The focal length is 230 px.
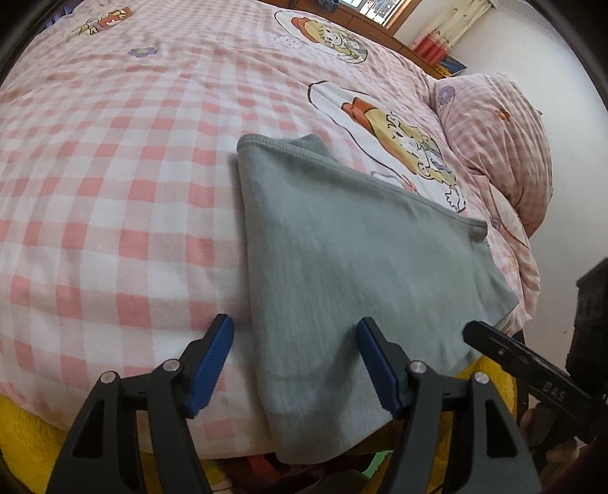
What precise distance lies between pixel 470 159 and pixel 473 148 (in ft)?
0.116

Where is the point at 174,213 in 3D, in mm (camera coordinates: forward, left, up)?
(114, 66, 26)

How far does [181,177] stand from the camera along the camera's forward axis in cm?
12.5

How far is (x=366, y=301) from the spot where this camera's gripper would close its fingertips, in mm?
44

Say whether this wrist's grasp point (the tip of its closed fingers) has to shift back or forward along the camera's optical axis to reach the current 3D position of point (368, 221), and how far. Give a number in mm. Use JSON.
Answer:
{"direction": "forward", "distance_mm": 30}

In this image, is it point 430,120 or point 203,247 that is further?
point 430,120

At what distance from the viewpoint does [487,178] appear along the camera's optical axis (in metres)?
0.424

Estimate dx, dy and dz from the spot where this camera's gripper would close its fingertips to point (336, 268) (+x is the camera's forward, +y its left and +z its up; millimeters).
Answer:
(1, -24, 30)

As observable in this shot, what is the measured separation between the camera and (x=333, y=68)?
39.9cm

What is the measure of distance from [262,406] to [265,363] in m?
0.025

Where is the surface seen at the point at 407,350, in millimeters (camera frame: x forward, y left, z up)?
(134, -75, -60)

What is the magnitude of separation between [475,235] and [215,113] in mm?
325

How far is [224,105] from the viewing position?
17.6cm

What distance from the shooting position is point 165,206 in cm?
11.3

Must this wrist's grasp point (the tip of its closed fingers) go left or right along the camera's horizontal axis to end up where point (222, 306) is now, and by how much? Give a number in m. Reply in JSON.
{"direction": "left", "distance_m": 0.035}

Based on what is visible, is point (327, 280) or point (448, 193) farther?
point (448, 193)

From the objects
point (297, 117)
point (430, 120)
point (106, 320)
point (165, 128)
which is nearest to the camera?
point (106, 320)

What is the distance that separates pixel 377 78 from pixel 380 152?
540mm

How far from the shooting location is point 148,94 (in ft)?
0.482

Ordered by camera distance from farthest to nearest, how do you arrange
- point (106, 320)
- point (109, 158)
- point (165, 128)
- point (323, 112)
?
1. point (323, 112)
2. point (165, 128)
3. point (109, 158)
4. point (106, 320)

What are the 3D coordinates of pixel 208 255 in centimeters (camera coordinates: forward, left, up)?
(11.4, 4.4, 0.2)

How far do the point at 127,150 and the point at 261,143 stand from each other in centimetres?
9.4

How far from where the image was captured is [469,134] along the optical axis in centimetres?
43.4

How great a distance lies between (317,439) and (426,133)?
1.797 feet

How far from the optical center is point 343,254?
13.7cm

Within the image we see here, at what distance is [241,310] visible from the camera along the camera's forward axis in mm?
112

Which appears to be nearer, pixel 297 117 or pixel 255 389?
pixel 255 389
